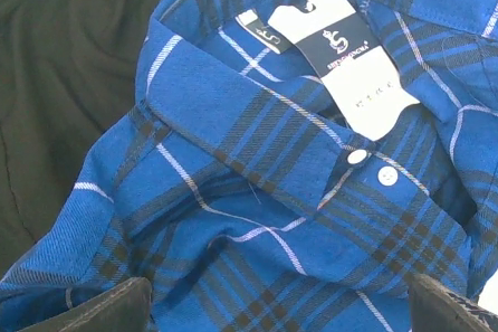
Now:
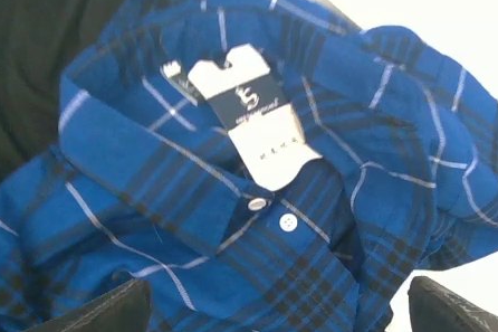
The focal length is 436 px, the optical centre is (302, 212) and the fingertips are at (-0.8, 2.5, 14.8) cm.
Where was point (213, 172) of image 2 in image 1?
[316, 121]
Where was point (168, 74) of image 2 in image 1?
[245, 22]
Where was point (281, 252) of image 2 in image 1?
[383, 208]
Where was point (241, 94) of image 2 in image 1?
[329, 37]
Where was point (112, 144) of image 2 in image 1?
[206, 95]
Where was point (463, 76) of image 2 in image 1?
out of view
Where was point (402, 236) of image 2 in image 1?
out of view
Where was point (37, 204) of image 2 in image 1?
[129, 167]
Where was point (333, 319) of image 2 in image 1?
[449, 275]
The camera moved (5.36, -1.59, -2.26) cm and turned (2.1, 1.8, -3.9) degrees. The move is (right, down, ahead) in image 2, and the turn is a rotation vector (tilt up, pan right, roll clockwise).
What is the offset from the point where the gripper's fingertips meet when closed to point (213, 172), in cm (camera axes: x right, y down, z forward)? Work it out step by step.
In image 1: (316, 121)
Lens distortion: small
Corrected for the turn = (316, 121) rotated by (-2.1, -1.8, 3.9) degrees = (308, 138)
Shift in x = 308 - 213 = 95 px
Pixels from centre = 308 - 302 = 6 px
Depth = (focal length * move right - pixels from centre * move ahead) / shift = (436 * 5.36 - 6 * (-2.26)) / 95 = (2336.96 - (-13.56)) / 95 = 2350.52 / 95 = 24.7 cm
Right of the camera = (x - centre x) * depth / focal length = (213 - 302) * 24.7 / 436 = -5.0 cm
Down from the camera = (y - centre y) * depth / focal length = (172 - 212) * 24.7 / 436 = -2.3 cm
From the fingertips = (right, down, depth) - fingertips = (-5.0, -2.3, 24.7) - (-0.8, 2.5, 14.8) = (-4.2, -4.8, 9.9) cm
Between the fingers? no
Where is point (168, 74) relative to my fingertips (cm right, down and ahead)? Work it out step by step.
In image 1: (245, 22)
Lens distortion: small
Corrected for the turn = (245, 22) rotated by (-2.1, -1.8, 3.9) degrees = (244, 36)
Shift in x = 244 - 168 = 76 px
Pixels from centre = 244 - 302 = -58 px
Depth = (focal length * move right - pixels from centre * move ahead) / shift = (436 * 5.36 - (-58) * (-2.26)) / 76 = (2336.96 - 131.08) / 76 = 2205.88 / 76 = 29.0 cm
Right of the camera ~ -9.1 cm
Down from the camera ~ -9.3 cm
From the fingertips = (right, down, depth) - fingertips = (-9.1, -9.3, 29.0) - (-0.8, 2.5, 14.8) = (-8.3, -11.8, 14.2) cm
Between the fingers? no
